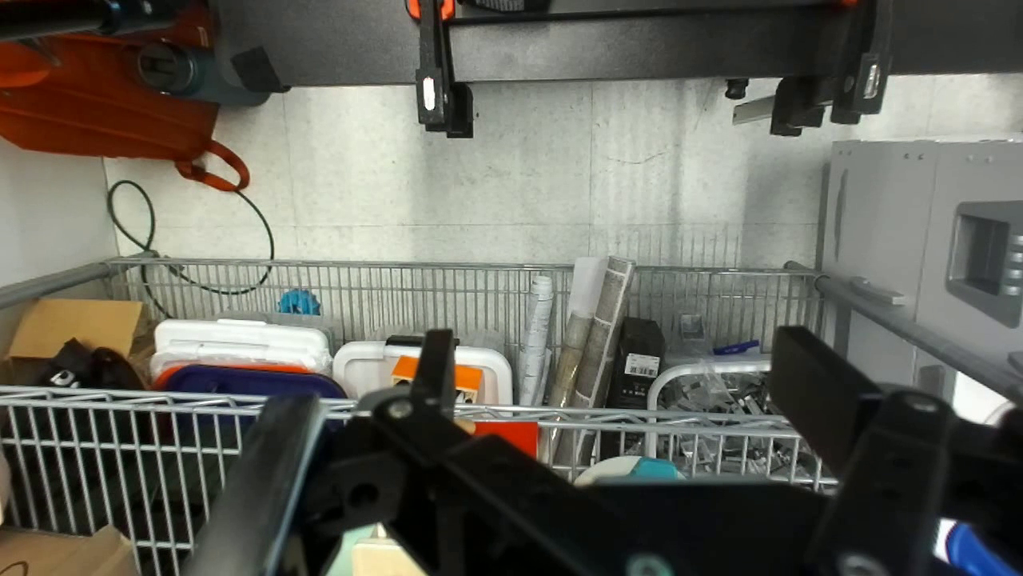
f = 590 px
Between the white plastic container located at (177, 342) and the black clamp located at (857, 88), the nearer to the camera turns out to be the black clamp.
